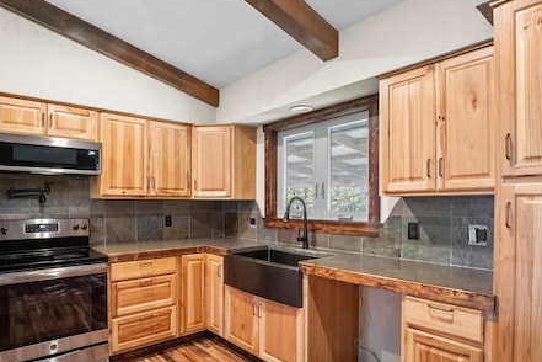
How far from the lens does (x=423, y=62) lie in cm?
204

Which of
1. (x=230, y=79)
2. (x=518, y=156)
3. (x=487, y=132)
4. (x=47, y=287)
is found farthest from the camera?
(x=230, y=79)

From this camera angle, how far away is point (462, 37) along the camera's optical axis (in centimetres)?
189

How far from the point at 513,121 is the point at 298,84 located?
5.10ft

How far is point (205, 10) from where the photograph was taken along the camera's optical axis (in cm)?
242

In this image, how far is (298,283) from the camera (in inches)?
88.3

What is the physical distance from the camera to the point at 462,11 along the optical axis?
6.21 ft

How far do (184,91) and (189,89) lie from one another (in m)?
0.05

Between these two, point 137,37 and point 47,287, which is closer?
point 47,287

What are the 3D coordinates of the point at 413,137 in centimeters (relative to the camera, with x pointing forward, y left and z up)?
(209, -83, 25)

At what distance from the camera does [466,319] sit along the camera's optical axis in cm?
156

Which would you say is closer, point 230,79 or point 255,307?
point 255,307

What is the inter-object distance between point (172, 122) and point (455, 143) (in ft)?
7.89

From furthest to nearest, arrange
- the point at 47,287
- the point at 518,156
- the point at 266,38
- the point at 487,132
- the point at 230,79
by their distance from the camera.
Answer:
the point at 230,79
the point at 266,38
the point at 47,287
the point at 487,132
the point at 518,156

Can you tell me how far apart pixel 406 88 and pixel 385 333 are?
170 cm

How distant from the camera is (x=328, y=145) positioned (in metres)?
2.99

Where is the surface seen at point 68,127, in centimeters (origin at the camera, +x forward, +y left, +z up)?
(260, 163, 42)

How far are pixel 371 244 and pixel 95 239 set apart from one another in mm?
2444

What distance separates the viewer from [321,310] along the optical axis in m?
2.31

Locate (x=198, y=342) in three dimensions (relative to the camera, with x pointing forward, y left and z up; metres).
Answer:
(3.02, 0.69, -1.53)

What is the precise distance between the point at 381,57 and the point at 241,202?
207 cm

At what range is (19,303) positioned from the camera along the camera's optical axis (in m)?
2.07

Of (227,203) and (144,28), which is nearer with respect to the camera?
(144,28)
